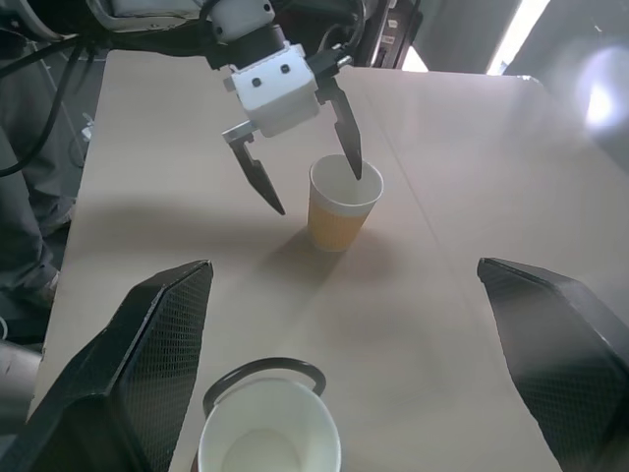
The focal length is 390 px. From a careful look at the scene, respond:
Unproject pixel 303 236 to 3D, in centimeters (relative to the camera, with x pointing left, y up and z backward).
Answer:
(0.7, -0.1, -41.7)

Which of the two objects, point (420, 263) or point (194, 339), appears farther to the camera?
point (420, 263)

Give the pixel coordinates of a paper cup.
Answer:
(345, 202)

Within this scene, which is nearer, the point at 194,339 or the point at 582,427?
the point at 582,427

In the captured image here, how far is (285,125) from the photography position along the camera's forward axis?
0.256m

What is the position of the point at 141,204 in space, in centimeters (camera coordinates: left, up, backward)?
(18.1, 3.4, -41.3)

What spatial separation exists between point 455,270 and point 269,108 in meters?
0.283

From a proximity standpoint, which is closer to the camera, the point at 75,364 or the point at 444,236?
the point at 75,364

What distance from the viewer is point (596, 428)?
0.063m

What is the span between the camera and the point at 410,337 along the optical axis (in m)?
0.362

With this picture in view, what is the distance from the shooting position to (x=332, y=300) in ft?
1.227

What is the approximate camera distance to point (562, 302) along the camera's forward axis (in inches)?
2.81

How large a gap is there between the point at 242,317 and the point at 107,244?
0.508ft

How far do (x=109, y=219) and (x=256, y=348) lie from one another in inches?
8.12

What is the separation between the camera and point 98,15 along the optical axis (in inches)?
9.93

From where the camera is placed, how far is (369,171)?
1.242ft

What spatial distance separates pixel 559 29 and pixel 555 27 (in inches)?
0.57

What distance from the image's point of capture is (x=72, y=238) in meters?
0.375
